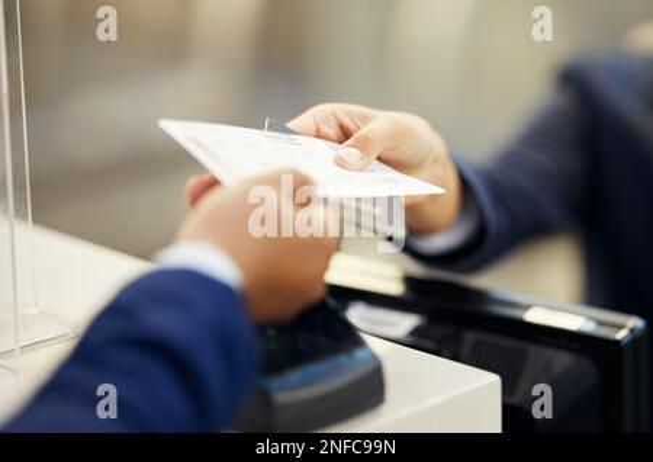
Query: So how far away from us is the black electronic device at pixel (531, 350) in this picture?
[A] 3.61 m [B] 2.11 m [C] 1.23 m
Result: [C] 1.23 m
